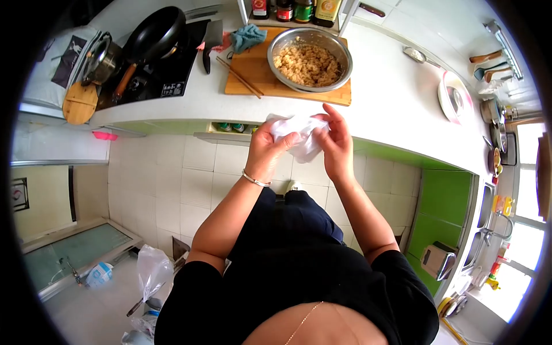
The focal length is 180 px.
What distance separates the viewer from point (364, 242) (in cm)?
34.6

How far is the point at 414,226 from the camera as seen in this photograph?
124.5 cm

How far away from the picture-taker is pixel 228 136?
67.8cm

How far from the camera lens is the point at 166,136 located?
124.0 cm

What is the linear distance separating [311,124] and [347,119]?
334 mm

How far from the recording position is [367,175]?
52.17 inches

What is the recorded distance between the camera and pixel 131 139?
49.07 inches

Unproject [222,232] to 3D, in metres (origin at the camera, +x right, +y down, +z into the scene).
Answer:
(-0.109, 0.104, 0.308)

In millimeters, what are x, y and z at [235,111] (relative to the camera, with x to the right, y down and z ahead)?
(-156, -219, 554)

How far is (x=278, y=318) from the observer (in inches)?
5.55

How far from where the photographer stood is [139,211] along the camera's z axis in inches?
47.94

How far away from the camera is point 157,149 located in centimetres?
122.6

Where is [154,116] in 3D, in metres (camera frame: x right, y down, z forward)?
(-0.553, -0.265, 0.592)

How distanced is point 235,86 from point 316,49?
1.030ft
